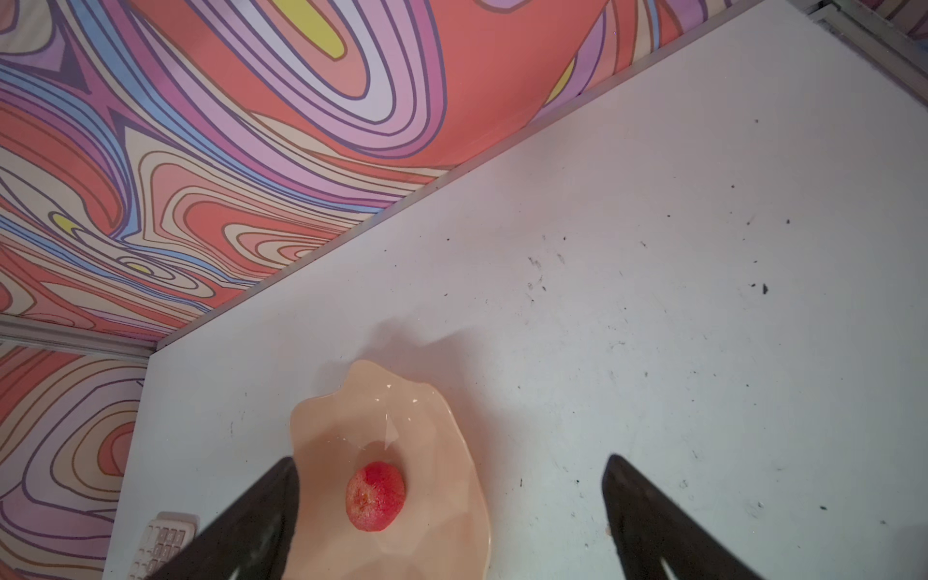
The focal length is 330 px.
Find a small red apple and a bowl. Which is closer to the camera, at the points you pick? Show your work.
Small red apple: at (375, 494), depth ≈ 30.3 cm
Bowl: at (384, 417), depth ≈ 35.7 cm
Depths: 30.3 < 35.7
Answer: small red apple
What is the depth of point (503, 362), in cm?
33.5
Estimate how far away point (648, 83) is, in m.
0.358
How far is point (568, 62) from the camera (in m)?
0.380
